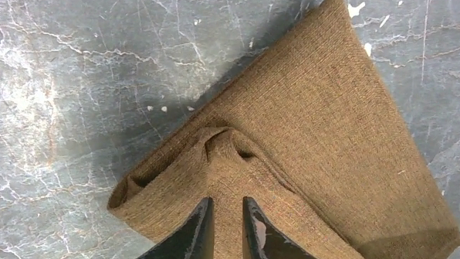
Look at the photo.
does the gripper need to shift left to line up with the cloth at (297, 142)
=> no
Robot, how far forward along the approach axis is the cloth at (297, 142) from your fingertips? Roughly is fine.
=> 0.05 m more.
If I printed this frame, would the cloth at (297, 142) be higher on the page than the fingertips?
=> Yes.
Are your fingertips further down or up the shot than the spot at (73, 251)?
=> The fingertips are further up in the shot.
